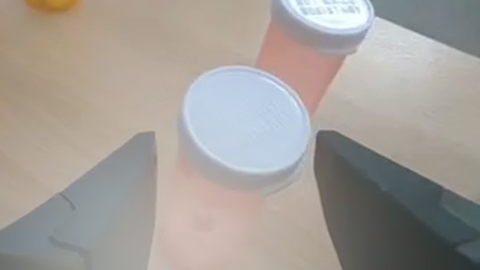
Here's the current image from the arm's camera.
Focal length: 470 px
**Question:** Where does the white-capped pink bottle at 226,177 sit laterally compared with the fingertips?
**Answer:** 0.006m to the left.

